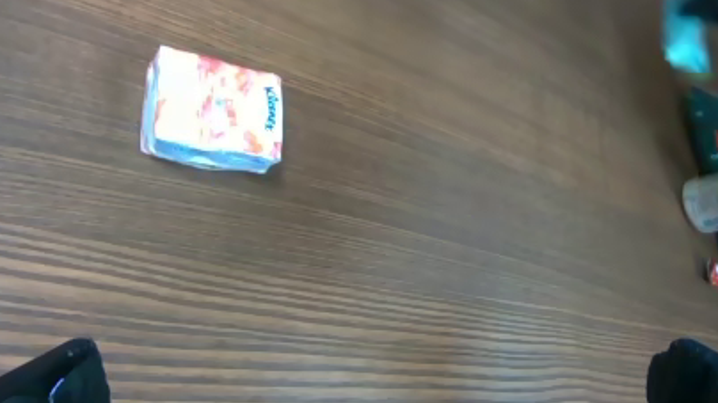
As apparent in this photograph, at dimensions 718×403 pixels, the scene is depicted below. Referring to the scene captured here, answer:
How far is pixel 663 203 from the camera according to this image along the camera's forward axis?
64.6cm

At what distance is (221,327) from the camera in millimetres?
308

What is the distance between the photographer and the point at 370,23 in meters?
0.438

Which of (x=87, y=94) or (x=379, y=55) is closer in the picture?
(x=87, y=94)

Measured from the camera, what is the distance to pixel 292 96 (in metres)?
0.375

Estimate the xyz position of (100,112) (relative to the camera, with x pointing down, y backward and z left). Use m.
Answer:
(-0.046, -0.301, 0.133)

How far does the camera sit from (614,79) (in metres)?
0.662

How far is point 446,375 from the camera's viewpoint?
389mm

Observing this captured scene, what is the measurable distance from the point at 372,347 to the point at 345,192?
0.323 ft

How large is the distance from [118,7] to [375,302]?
0.230m

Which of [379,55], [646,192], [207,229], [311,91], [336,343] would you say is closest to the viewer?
[207,229]

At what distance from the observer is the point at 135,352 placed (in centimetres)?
28.1

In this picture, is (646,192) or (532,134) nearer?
(532,134)

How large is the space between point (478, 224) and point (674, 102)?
18.79 inches

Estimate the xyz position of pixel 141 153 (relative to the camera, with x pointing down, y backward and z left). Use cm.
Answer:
(-2.6, -30.8, 11.4)

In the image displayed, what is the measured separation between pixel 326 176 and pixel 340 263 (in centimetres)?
5.7

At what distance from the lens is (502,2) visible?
560 mm

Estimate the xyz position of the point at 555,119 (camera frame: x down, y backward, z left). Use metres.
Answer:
(-0.081, -0.557, -0.195)

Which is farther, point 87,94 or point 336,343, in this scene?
point 336,343

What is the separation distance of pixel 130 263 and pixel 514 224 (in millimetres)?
303

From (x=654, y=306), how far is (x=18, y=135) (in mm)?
560

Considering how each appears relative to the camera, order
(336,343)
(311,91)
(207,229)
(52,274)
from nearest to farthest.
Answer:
(52,274) < (207,229) < (336,343) < (311,91)

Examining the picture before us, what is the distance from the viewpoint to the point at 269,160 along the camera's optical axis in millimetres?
321
